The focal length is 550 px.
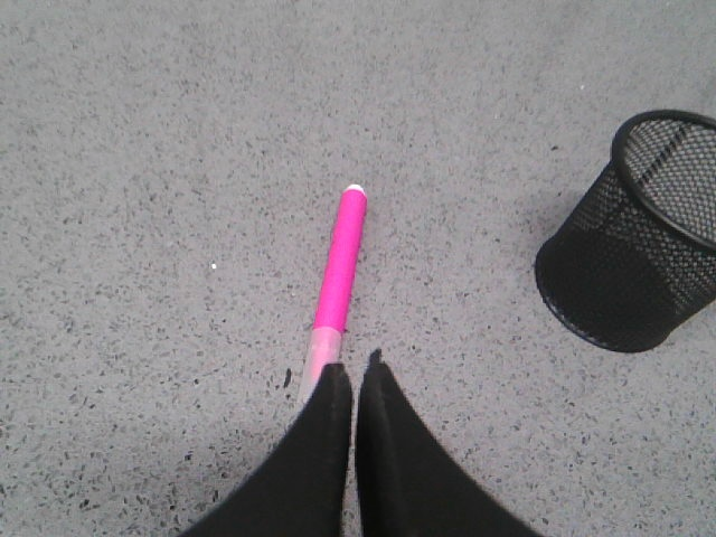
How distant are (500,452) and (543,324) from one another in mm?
78

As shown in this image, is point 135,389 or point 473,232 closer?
point 135,389

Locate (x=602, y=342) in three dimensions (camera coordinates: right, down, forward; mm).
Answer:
(132, 52, 300)

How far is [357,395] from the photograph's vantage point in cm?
24.8

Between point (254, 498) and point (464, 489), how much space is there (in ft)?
0.09

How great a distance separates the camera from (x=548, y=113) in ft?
1.35

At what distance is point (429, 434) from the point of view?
8.5cm

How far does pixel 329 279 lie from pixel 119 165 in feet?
0.47

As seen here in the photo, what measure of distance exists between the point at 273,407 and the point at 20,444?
0.10 meters

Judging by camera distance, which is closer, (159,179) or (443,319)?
(443,319)

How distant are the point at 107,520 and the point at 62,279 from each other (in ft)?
0.39

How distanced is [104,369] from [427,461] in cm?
21.8

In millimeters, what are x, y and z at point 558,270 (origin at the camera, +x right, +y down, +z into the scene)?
(110, 13, 305)

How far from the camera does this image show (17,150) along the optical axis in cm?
31.8

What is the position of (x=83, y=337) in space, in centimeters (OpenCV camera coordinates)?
(-12.9, 4.3, 26.1)

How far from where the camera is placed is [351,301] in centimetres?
29.5

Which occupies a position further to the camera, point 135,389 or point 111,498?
point 135,389

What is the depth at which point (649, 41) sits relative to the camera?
19.42 inches

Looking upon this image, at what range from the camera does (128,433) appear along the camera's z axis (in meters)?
0.24

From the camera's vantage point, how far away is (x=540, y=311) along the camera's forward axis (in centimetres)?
31.0

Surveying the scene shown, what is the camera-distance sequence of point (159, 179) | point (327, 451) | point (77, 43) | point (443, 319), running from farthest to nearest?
1. point (77, 43)
2. point (159, 179)
3. point (443, 319)
4. point (327, 451)

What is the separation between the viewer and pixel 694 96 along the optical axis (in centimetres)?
45.5

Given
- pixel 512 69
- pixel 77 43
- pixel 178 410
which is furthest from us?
pixel 512 69
